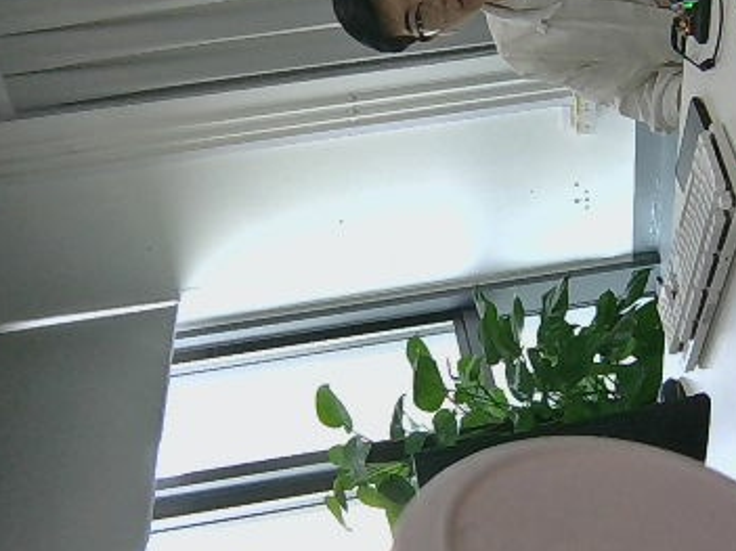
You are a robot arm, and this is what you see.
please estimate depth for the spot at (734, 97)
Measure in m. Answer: Approximately 1.13 m
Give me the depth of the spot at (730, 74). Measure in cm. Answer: Approximately 114 cm
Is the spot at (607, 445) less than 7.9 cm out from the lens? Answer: No
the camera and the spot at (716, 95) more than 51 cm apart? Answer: Yes
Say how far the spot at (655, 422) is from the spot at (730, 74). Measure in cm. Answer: Approximately 44 cm
